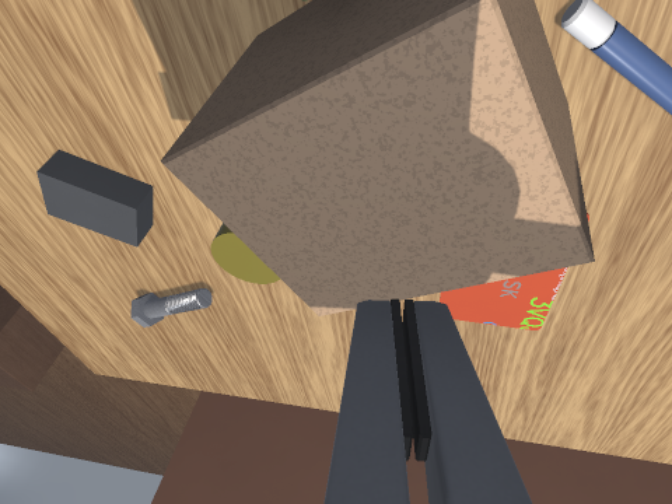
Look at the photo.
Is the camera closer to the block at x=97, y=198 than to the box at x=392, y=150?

no

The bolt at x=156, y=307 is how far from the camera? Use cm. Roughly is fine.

29 cm

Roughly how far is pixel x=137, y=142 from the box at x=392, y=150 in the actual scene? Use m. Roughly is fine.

0.15 m

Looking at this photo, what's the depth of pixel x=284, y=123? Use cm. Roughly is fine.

10 cm

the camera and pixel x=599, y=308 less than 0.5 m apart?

yes

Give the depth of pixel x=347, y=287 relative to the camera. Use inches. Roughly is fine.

5 in

